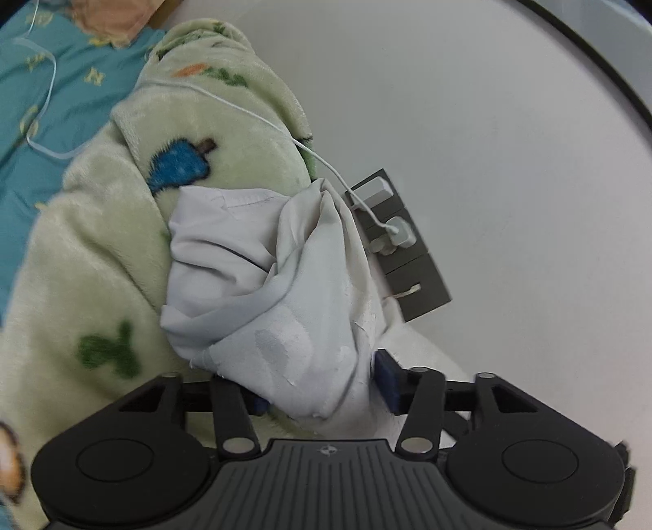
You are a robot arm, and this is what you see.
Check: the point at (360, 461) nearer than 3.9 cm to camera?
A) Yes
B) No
B
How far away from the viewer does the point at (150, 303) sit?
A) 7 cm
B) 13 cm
B
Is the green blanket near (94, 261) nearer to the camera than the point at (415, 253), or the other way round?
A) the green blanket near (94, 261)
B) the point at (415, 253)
A
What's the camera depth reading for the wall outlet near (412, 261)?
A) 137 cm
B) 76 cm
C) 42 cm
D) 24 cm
C
